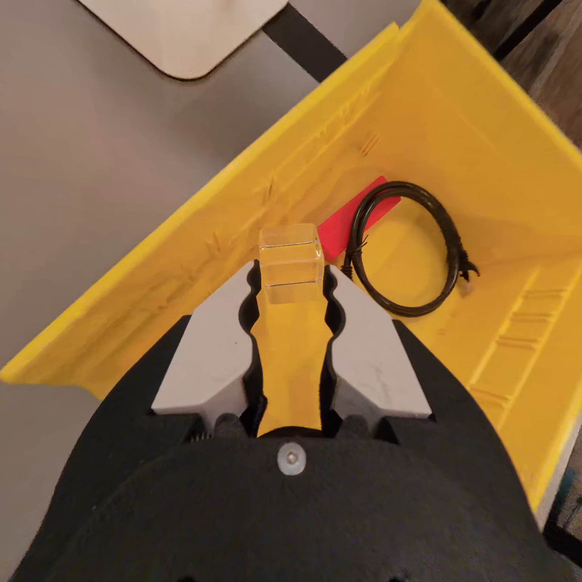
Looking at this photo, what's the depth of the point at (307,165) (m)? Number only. 0.172
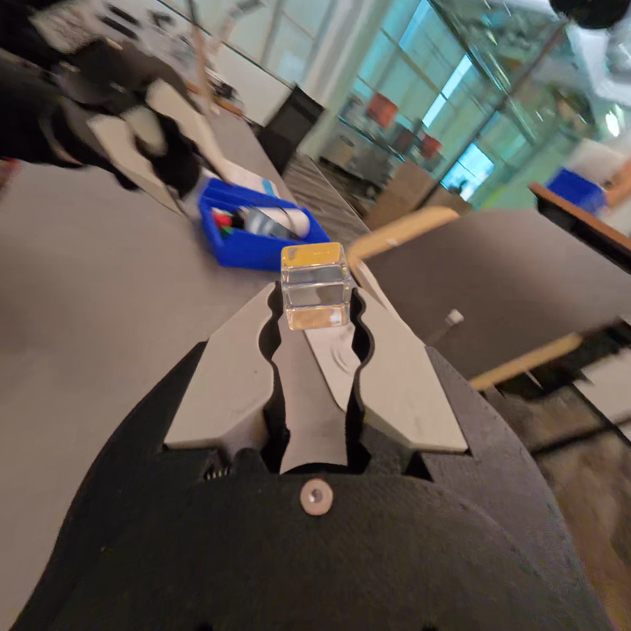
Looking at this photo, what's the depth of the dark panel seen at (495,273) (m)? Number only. 0.438
